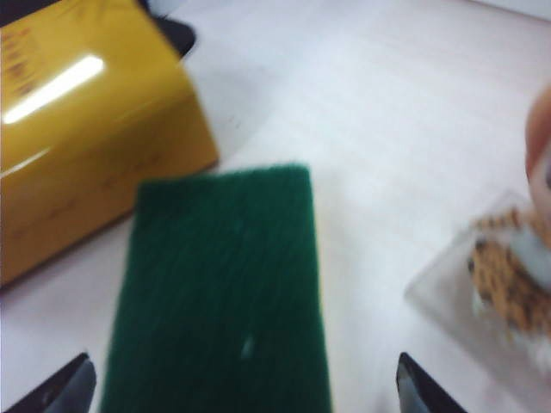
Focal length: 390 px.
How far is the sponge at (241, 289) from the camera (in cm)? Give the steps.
Real size: about 6.5 cm
Edges: (121, 289), (318, 289)
Size in the image = 318 - 121 = 197 px
Distance = focal length * real size / size in the image = 390 * 6.5 / 197 = 12.9 cm
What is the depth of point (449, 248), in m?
0.152
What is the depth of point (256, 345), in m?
0.115
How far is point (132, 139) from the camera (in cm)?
15.0
